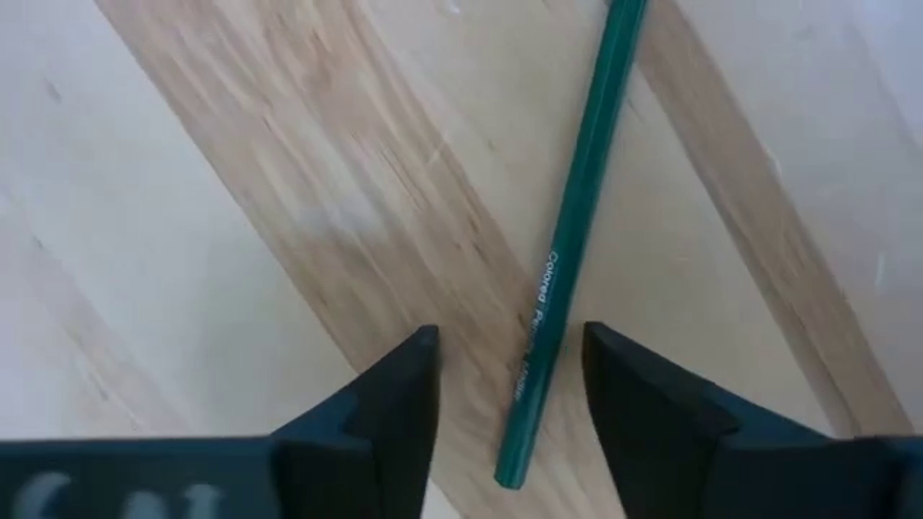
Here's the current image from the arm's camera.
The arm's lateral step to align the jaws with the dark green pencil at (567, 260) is 10 mm right.
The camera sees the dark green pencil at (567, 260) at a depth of 92 mm.
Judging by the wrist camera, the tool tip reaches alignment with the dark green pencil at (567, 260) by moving up.
